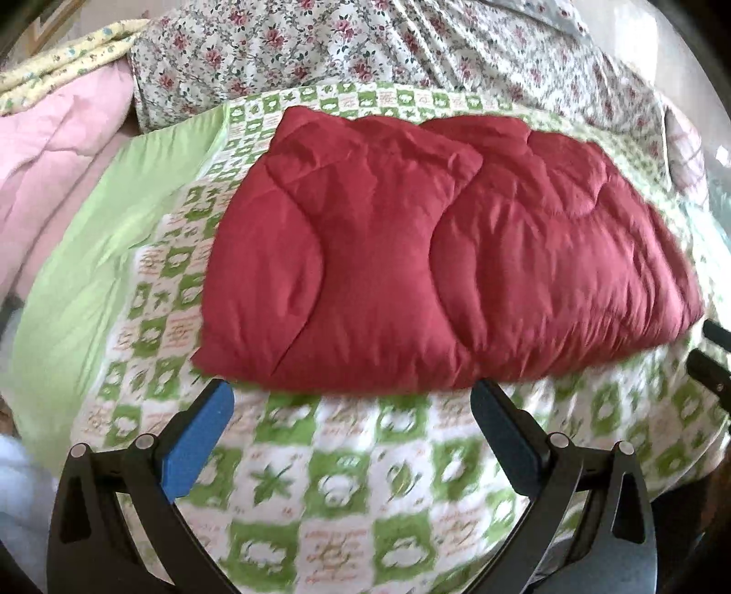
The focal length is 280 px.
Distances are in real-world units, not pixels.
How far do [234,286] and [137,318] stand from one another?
179 mm

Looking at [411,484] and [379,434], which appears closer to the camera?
[411,484]

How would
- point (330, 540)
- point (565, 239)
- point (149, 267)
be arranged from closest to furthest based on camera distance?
point (330, 540) → point (565, 239) → point (149, 267)

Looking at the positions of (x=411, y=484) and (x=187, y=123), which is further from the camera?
(x=187, y=123)

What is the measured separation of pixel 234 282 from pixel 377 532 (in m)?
0.17

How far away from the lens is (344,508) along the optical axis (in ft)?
0.42

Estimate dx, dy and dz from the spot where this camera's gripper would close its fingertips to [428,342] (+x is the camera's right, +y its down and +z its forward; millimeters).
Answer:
(39, -12, 10)

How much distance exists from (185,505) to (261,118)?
63.1cm

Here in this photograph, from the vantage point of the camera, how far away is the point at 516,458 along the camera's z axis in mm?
66

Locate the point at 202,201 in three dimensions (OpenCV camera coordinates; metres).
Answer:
(-0.210, -0.137, 0.339)

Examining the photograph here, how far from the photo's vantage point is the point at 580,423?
0.16m

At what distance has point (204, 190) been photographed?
1.170ft

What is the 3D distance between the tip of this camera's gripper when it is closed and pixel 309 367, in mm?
31

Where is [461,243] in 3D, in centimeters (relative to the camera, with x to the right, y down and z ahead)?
(6.3, -3.2, 15.4)

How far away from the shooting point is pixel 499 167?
7.26 inches

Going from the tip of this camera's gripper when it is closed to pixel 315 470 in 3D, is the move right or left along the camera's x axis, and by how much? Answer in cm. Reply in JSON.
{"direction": "left", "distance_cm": 2.2}

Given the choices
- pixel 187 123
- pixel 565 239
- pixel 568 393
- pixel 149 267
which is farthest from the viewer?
pixel 187 123

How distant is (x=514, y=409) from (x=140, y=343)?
0.985 ft

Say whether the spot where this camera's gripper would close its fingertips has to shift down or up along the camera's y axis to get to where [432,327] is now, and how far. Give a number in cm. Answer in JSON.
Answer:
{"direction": "up", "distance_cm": 2.0}

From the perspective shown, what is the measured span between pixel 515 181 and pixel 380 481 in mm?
227

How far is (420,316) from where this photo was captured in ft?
0.47

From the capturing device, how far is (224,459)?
0.14 meters

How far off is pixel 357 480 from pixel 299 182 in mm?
206

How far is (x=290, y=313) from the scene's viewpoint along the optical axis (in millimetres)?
151

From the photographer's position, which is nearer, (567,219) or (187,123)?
(567,219)

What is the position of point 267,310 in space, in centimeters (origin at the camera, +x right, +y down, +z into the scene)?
(-4.7, 0.6, 15.2)

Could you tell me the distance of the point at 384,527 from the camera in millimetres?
124
